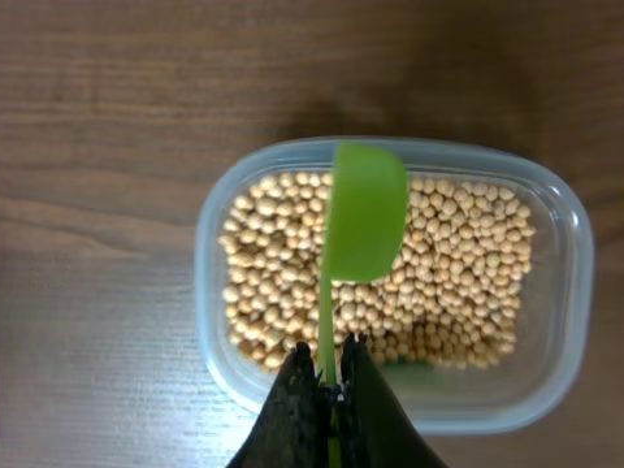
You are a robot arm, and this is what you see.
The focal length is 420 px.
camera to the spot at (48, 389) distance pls ~26.0 cm
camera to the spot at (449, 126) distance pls ~23.1 cm
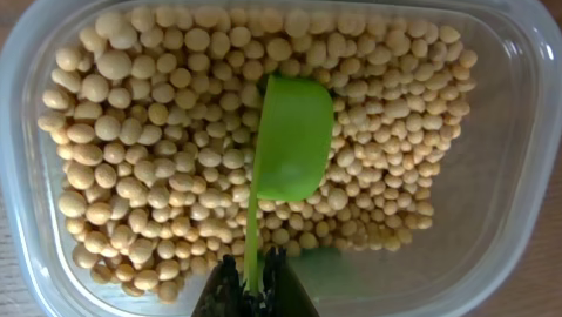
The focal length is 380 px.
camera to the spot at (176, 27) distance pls ~10.4 cm
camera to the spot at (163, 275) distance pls ~11.9 cm
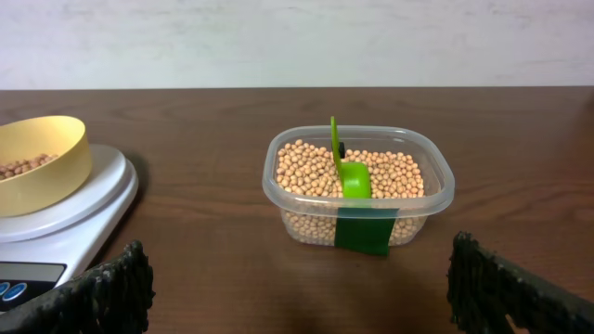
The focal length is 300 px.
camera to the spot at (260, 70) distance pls ~56.7 cm
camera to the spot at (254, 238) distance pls ~28.8 cm
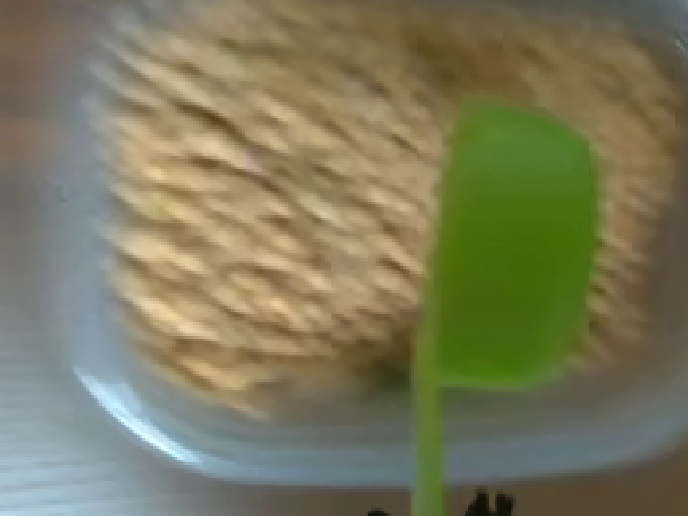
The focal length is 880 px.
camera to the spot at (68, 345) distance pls ~24.7 cm
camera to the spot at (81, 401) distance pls ~25.1 cm
